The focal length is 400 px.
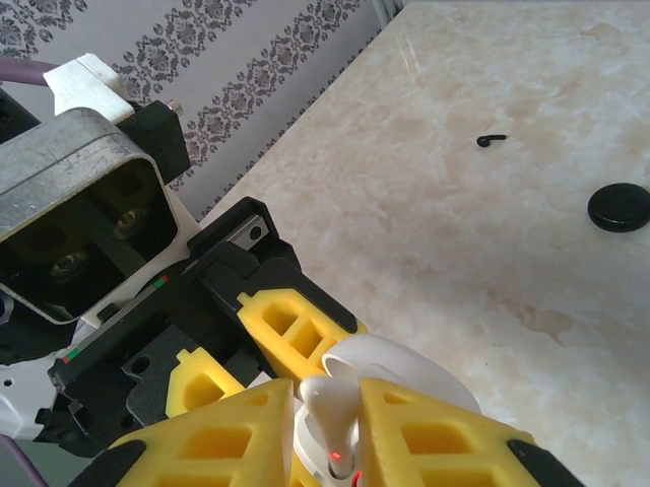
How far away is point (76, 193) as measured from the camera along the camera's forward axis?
0.277 ft

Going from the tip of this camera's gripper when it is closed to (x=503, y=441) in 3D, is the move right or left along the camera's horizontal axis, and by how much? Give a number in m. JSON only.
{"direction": "right", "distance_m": 0.028}

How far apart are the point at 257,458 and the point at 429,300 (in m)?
0.369

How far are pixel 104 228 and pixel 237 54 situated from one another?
26.00 inches

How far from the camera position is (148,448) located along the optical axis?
0.062 metres

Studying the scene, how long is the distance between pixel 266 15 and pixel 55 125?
0.685m

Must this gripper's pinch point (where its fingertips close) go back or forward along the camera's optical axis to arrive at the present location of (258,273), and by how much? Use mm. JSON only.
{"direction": "forward", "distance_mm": 45}

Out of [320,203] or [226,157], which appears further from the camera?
[226,157]

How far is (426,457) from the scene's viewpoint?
5.9 centimetres

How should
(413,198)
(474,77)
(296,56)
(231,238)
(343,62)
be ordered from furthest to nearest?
(343,62)
(296,56)
(474,77)
(413,198)
(231,238)

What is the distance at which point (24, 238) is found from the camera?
8.1cm

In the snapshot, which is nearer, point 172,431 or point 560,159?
point 172,431

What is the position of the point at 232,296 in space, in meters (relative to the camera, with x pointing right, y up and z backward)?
(-0.031, -0.016, -0.133)

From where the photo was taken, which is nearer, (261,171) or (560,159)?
(560,159)

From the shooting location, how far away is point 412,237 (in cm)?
46.0

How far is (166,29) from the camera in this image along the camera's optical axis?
58.8 cm

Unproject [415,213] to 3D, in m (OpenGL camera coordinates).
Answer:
(0.108, 0.041, -0.477)

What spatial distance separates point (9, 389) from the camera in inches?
13.12

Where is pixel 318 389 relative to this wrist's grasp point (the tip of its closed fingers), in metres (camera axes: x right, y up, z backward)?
(-0.002, 0.001, -0.004)

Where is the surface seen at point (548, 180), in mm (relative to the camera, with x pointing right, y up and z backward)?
(236, 72, -419)

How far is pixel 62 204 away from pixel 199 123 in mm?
648

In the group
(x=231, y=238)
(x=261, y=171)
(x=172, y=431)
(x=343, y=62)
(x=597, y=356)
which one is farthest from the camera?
(x=343, y=62)

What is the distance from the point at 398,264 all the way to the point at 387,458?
0.396 m

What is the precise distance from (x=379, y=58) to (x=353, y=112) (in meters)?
0.134

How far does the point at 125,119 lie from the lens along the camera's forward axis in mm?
106

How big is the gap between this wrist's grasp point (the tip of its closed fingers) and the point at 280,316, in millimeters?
44

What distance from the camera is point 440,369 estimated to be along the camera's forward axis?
9.8 centimetres
